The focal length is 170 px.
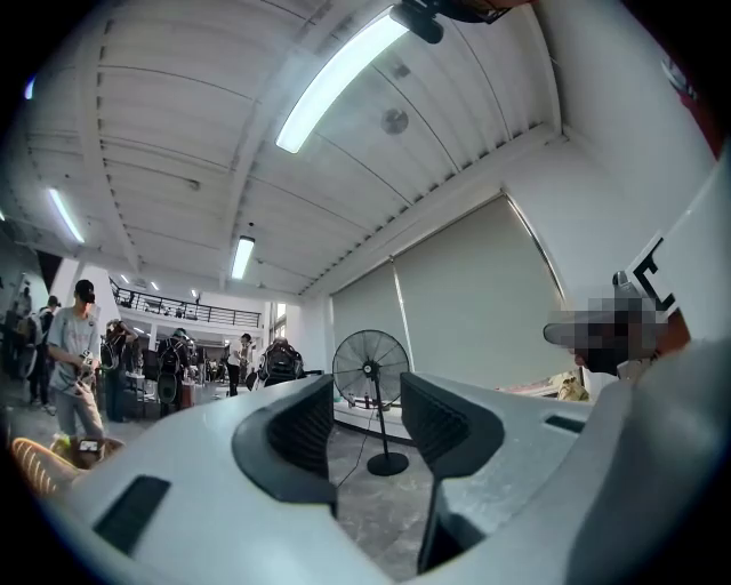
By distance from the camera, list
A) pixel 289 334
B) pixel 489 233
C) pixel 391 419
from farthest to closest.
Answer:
pixel 289 334 → pixel 391 419 → pixel 489 233

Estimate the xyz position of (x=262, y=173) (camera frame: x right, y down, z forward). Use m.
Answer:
(-1.116, -1.227, 1.441)

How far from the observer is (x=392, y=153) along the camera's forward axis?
151.3 cm

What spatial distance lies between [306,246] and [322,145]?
163.5cm

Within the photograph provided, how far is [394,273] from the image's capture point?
265.3 centimetres

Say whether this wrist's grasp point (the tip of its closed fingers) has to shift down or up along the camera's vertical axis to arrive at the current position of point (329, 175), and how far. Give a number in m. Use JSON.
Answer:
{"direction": "up", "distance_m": 1.303}

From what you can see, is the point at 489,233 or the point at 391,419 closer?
the point at 489,233

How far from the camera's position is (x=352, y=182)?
1.785 m

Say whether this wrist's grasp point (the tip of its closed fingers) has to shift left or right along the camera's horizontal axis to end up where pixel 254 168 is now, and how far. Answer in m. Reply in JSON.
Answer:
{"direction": "left", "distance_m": 1.185}

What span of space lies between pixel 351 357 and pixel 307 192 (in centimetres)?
194.2

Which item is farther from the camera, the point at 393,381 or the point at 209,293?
the point at 209,293

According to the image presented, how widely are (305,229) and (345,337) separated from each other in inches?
80.95

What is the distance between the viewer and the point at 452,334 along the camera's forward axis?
1.830 metres

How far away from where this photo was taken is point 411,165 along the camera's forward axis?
1658 mm

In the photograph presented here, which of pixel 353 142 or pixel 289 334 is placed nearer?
pixel 353 142

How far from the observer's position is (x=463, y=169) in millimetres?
1710

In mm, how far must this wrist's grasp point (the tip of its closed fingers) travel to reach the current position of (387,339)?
1649

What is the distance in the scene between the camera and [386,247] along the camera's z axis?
8.686 ft

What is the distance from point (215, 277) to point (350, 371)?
3402mm

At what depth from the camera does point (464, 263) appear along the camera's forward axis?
1.885 metres

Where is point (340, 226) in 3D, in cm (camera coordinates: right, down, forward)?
(-40.6, -93.0, 244.4)

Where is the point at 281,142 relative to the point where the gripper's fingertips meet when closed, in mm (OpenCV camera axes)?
(-630, -1111, 824)

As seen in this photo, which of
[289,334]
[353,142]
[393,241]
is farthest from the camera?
[289,334]

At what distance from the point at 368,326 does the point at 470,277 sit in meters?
1.727

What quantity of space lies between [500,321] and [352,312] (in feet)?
7.831

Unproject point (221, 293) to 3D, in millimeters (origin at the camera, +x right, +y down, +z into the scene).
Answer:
(-3152, 71, 3038)

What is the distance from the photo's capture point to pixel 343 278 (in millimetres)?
3351
